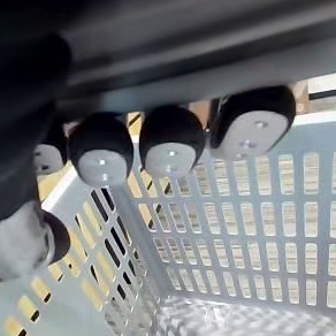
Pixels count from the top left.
Compare the spot at <269, 186> with the spot at <296, 327>: which one is closer to the camera? Reply in plain English.
It's the spot at <269, 186>.
Range to the spot at <227, 37>? I need it in cm. Reply in plain English.
I'd estimate 6.7 centimeters.
camera to the spot at <148, 130> distance pls
I need it in cm. Reply in plain English.
Its depth is about 9.0 centimeters.
For the spot at <134, 328> and the spot at <50, 83>, which is farther from the camera? Reply in plain English.
The spot at <134, 328> is the farther one.
At what distance from the camera does the spot at <210, 74> appear? I need it in cm. Reply in plain English.
7.6 centimeters from the camera.
If you stretched a string from the spot at <148, 130> straight to the spot at <296, 327>, how long would it be? I need it in cm. Reply in plain English.
roughly 31.1 centimeters
